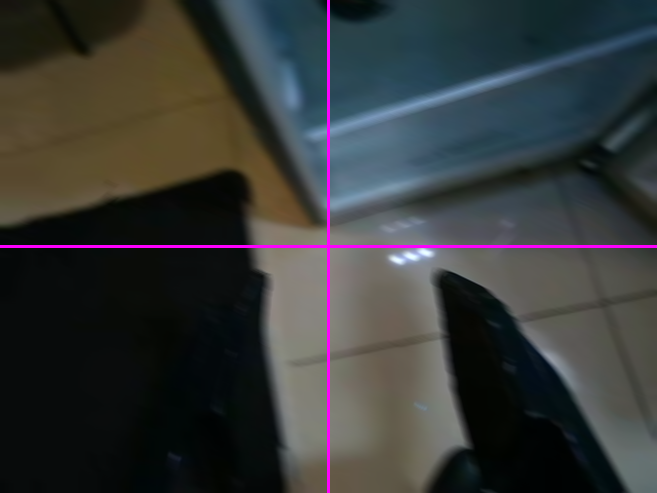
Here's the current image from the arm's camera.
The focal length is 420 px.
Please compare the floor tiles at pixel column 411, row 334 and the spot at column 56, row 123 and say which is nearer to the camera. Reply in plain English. The floor tiles at pixel column 411, row 334 is nearer the lens.
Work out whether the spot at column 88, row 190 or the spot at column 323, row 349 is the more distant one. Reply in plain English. That's the spot at column 88, row 190.
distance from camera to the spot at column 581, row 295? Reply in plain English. Around 27.6 inches.
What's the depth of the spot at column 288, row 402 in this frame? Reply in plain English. Maybe 28.2 inches.
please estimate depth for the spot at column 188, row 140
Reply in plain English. 34.7 inches.
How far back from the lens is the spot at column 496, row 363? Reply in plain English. 2.9 inches, roughly.
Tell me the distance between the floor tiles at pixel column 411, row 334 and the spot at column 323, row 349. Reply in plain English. Estimated: 6.1 inches.
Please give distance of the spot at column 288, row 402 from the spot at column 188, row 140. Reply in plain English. They're about 22.4 inches apart.
